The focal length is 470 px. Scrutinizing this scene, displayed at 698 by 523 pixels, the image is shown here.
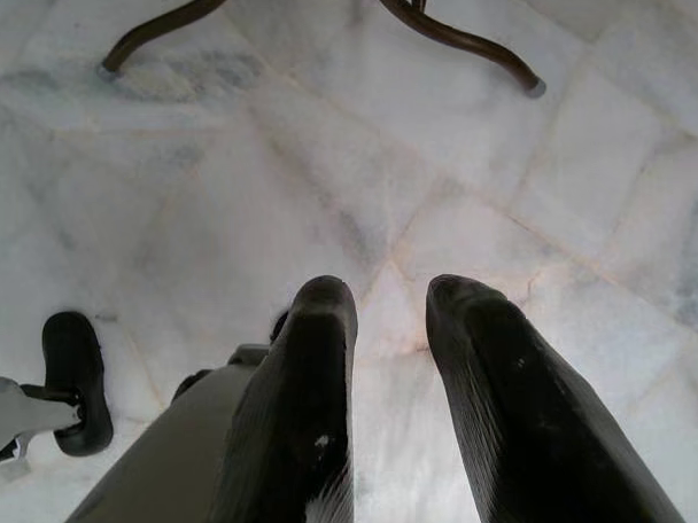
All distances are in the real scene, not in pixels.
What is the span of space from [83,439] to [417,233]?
53.7 centimetres

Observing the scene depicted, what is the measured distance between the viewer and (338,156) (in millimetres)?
693

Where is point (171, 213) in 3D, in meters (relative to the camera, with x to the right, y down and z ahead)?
(-0.264, -0.071, 0.680)

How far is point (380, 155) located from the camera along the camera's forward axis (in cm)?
69.4

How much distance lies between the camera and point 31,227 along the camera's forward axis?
2.207ft

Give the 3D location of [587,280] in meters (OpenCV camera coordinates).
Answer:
(0.349, 0.028, 0.682)

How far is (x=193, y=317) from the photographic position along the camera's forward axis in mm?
668

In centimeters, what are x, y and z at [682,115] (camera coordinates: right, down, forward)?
(50.9, -22.4, 71.0)

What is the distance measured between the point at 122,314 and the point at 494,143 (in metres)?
0.605

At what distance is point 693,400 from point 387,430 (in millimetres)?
448

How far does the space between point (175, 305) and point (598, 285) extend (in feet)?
2.036

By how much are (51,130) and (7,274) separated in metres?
0.225

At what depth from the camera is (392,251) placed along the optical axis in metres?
0.680

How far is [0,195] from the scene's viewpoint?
26.61 inches

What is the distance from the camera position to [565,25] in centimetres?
72.0

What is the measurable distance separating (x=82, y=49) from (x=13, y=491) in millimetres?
654

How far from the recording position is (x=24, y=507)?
0.642m

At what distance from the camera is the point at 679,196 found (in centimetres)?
69.7
